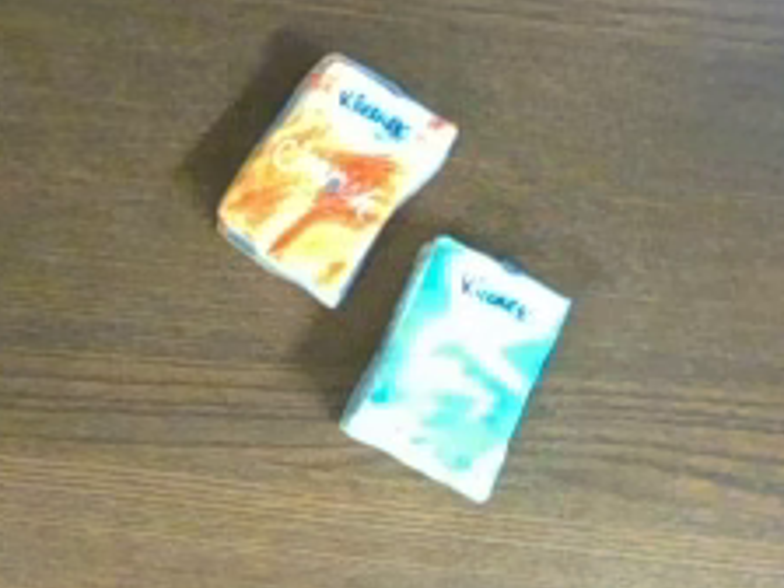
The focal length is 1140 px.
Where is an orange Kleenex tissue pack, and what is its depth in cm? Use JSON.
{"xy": [355, 145], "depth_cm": 39.9}
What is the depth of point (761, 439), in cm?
40.8
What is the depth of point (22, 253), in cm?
41.4
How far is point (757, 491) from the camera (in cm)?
40.4
